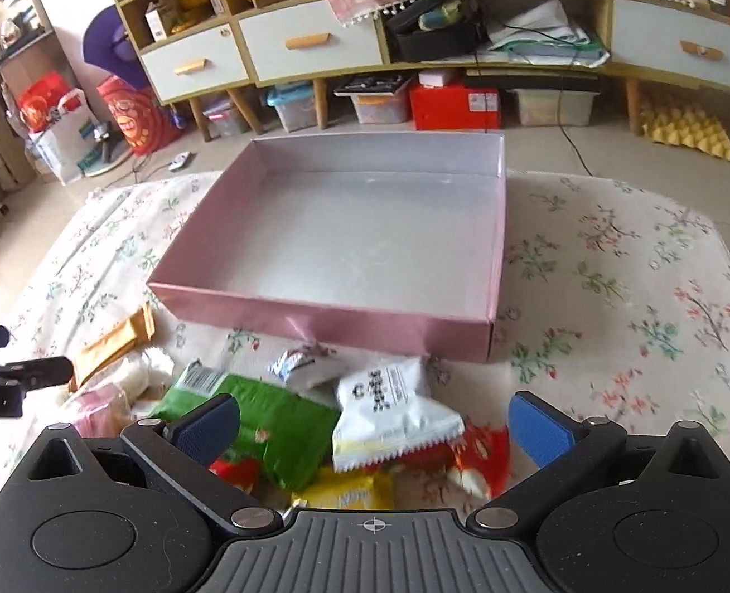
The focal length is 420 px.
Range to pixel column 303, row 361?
24.0 centimeters.
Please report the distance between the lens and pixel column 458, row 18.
76.8 centimeters.
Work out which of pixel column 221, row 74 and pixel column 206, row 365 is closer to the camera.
Pixel column 206, row 365.
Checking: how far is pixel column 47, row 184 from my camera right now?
165.5 centimeters.
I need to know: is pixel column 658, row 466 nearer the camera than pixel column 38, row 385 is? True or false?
True.
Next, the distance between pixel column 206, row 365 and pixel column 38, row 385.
12.8 centimeters.
